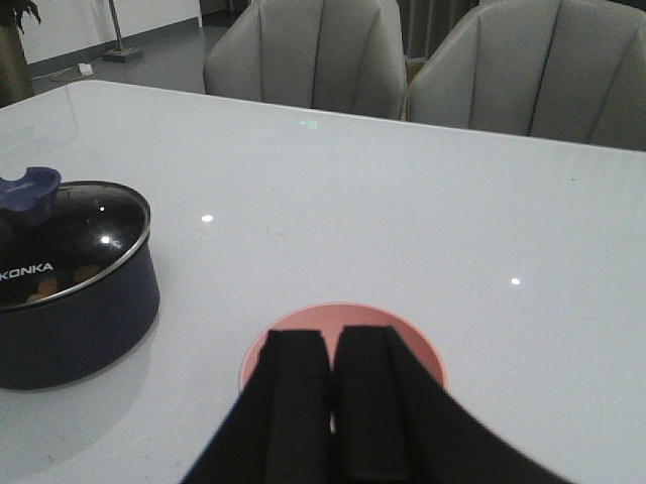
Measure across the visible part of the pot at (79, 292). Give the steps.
Actual size ≈ 17.5 cm
Opposite edges: (79, 182), (79, 377)
Apparent size = 377 - 182 = 195 px
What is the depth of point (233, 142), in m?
0.799
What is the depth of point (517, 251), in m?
0.535
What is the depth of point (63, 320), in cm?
35.3
